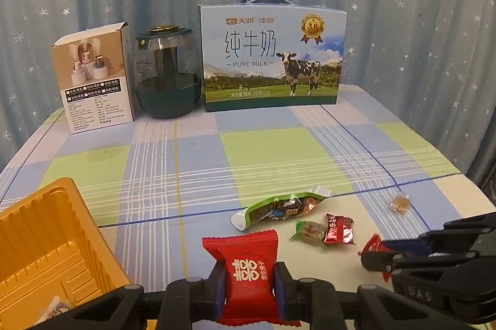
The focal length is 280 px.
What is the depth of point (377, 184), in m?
0.365
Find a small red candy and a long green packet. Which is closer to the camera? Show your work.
Small red candy: at (249, 255), depth ≈ 15.2 cm
Long green packet: at (285, 206), depth ≈ 29.9 cm
Compare the depths: 15.2 < 29.9
Closer to the camera: small red candy
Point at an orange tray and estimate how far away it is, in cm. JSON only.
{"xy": [44, 249], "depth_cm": 25.4}
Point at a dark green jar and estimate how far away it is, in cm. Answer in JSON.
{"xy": [168, 65], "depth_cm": 42.9}
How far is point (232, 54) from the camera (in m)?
0.452
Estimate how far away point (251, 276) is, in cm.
14.1
